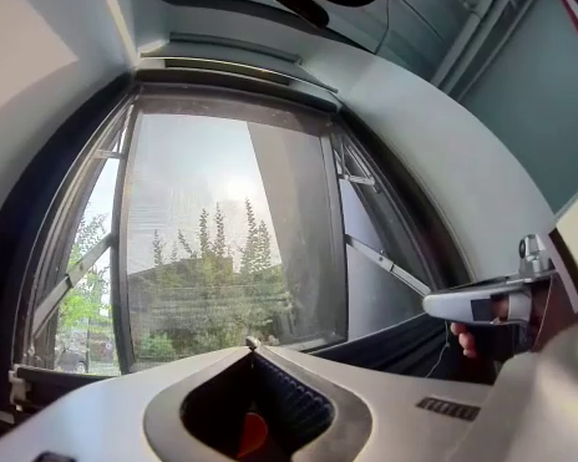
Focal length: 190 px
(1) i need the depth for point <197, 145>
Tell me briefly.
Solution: I'd estimate 19.9 inches.
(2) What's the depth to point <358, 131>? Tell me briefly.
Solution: 23.9 inches, roughly.
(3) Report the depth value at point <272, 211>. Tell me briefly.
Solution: The camera is 23.1 inches from point <272, 211>.
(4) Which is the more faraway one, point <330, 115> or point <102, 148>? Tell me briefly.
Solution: Point <330, 115>, by depth.
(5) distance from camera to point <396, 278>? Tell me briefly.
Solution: Estimated at 19.0 inches.
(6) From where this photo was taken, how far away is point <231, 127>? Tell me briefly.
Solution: Maybe 22.4 inches.
